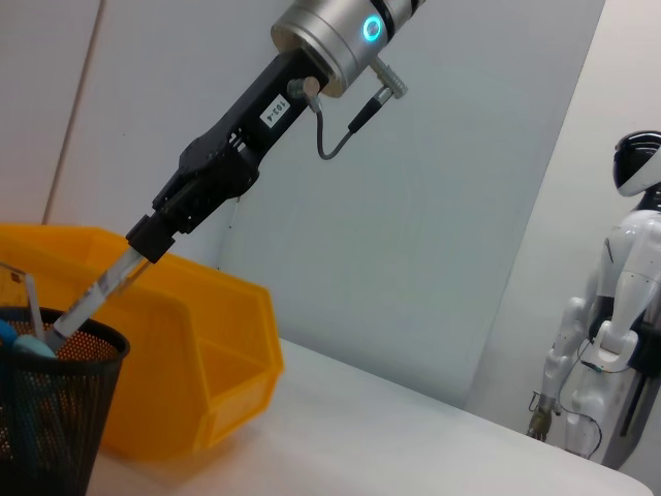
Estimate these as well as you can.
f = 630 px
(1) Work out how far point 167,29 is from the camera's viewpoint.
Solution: 62.4cm
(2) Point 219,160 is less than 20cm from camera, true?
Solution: No
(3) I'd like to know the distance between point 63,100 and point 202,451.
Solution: 30.3cm
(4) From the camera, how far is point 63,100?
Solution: 52.0cm
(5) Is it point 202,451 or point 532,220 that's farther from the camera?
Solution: Point 532,220
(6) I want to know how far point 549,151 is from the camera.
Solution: 79.7cm
